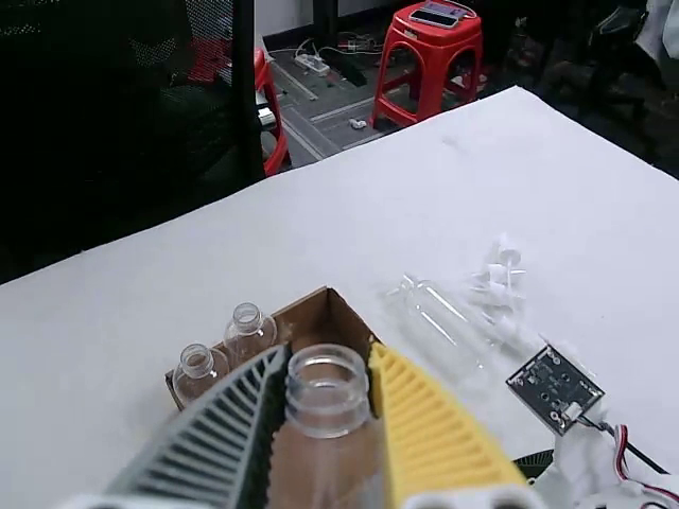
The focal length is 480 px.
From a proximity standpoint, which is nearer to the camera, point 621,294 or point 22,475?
point 22,475

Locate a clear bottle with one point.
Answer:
[328,393]

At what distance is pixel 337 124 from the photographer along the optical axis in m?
1.804

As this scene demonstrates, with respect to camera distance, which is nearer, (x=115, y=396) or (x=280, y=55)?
(x=115, y=396)

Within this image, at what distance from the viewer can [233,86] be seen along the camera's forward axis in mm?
745

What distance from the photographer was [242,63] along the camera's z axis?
72.6 cm

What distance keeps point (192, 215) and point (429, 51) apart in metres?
1.233

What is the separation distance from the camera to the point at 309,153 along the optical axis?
5.546 feet

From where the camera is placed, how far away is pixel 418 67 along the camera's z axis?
1.725 metres

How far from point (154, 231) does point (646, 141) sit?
69.01 inches

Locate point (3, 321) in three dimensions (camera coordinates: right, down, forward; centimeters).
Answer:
(-31.5, 6.2, 44.7)

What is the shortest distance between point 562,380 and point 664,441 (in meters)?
0.203

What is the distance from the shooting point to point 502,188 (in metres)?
0.604

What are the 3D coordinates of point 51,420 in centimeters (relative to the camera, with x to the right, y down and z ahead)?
(-23.6, 13.4, 39.1)

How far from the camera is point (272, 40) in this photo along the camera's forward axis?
6.739 feet

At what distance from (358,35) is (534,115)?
1688 mm

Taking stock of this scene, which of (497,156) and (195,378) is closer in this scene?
(195,378)

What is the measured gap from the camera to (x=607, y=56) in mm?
1540
